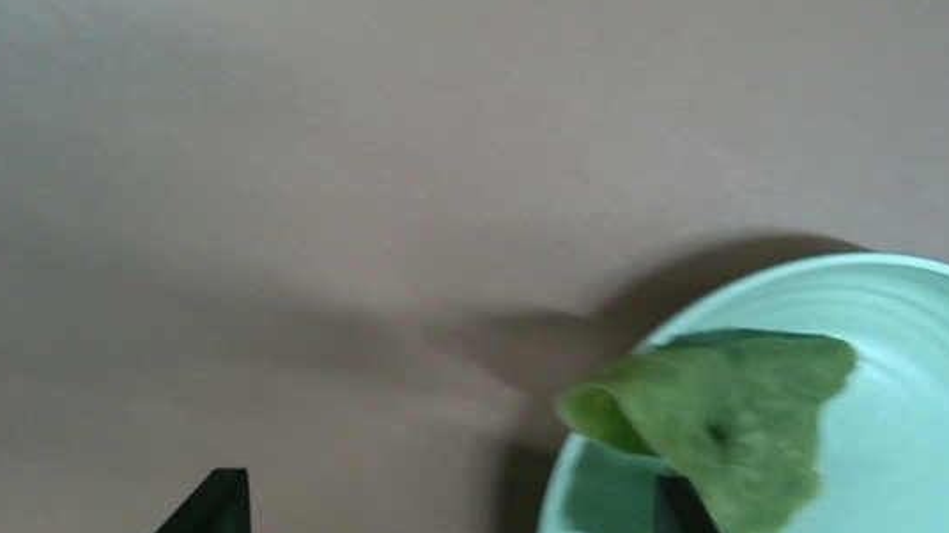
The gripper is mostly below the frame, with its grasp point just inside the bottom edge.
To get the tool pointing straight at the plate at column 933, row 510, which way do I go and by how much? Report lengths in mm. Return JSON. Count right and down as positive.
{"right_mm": 163, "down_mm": 35}
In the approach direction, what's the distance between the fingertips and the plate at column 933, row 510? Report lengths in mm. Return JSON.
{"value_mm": 70}
